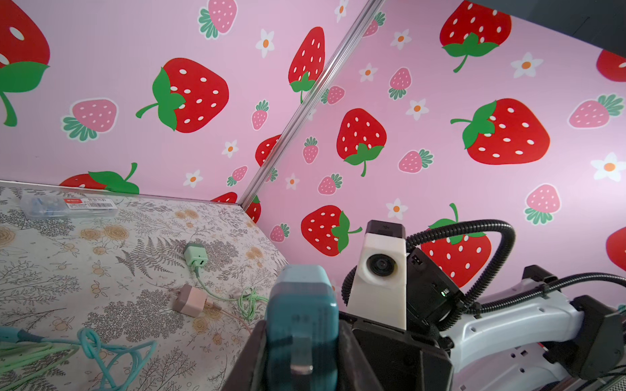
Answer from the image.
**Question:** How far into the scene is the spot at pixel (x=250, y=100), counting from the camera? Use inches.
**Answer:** Around 26.7 inches.

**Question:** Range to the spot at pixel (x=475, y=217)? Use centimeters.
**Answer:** Around 65.5 centimeters.

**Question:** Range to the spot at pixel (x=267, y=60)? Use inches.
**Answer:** Around 25.4 inches.

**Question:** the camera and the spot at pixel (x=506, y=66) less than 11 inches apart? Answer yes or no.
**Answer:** No.

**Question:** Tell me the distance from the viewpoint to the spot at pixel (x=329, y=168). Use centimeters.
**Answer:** Around 83.2 centimeters.

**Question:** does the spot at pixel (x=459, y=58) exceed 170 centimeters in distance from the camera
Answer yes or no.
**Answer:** No.

